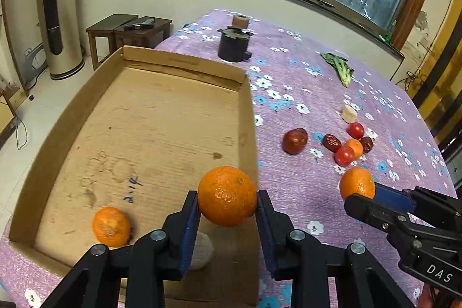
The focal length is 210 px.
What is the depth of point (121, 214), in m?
0.139
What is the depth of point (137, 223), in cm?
15.6
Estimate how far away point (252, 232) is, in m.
0.158
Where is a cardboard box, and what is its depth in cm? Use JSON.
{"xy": [154, 119], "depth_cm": 23.5}
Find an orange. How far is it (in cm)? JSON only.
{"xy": [227, 193], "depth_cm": 10.4}
